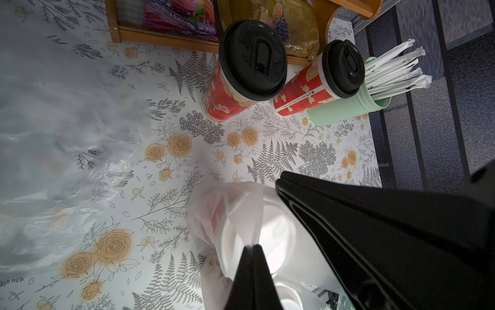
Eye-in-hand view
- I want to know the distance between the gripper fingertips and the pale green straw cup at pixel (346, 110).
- That's about 39.6 centimeters.
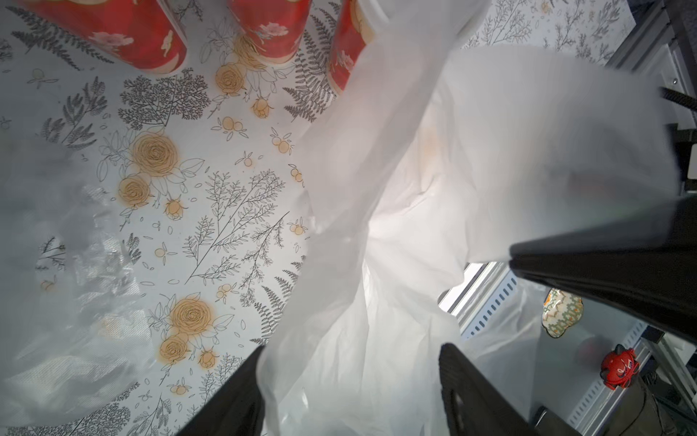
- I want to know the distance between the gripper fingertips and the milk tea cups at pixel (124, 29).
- That's about 23.0 centimeters.
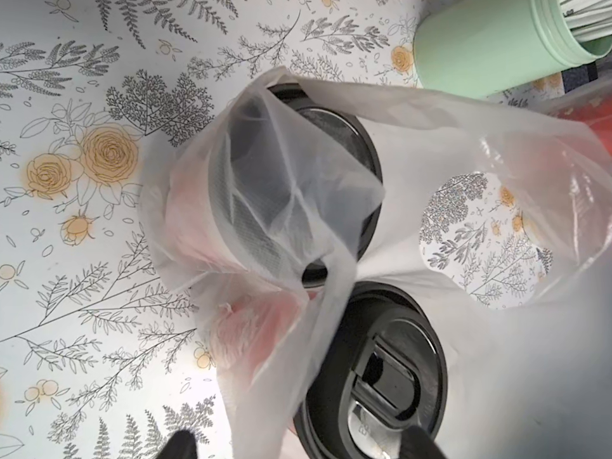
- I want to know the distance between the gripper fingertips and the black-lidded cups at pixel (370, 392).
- That's about 10.6 centimeters.
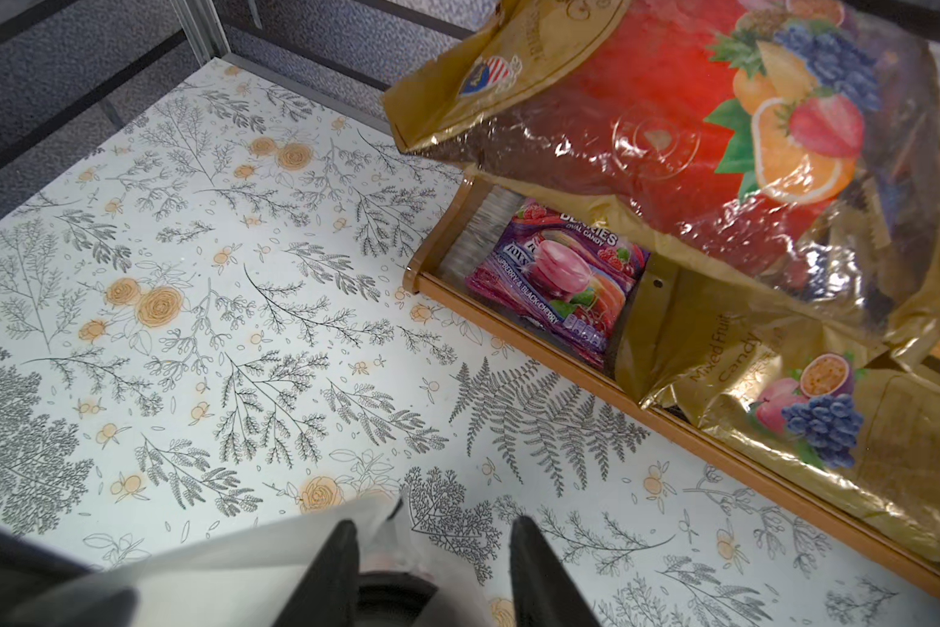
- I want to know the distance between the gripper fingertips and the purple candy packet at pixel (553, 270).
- That's about 28.7 centimeters.
